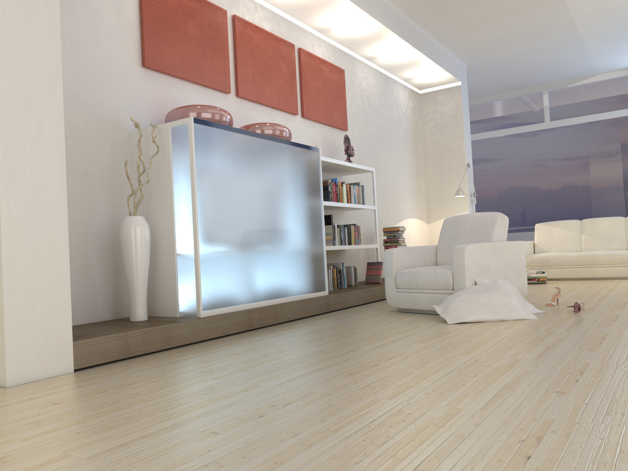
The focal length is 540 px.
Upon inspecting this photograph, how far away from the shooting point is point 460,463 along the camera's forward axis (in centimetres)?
142

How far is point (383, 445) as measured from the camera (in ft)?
5.18

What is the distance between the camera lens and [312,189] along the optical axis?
16.5 ft

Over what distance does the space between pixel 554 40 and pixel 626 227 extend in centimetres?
299

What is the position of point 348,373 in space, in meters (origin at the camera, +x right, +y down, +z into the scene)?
(0.16, 0.64, 2.54)

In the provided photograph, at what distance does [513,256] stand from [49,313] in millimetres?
3557

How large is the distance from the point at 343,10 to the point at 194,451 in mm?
5456

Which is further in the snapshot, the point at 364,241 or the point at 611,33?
the point at 611,33

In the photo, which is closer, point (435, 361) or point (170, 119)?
point (435, 361)

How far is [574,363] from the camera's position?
8.13 feet

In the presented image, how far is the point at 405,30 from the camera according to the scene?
23.1 feet

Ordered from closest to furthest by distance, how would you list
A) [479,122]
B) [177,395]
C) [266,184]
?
[177,395]
[266,184]
[479,122]

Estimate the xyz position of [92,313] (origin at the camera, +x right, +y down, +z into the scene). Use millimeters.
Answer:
(-1549, 543, 3810)

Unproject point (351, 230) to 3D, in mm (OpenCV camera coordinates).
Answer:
(421, -59, 6173)

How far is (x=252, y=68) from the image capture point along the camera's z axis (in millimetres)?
5424

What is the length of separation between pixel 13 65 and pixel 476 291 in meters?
3.34

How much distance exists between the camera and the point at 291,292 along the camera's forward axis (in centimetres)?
464

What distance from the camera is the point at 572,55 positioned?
8944mm

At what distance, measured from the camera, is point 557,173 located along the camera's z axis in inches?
623

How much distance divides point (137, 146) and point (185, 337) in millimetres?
1518

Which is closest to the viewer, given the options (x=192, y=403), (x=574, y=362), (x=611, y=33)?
(x=192, y=403)

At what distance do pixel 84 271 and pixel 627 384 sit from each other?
3278mm

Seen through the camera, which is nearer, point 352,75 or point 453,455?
point 453,455
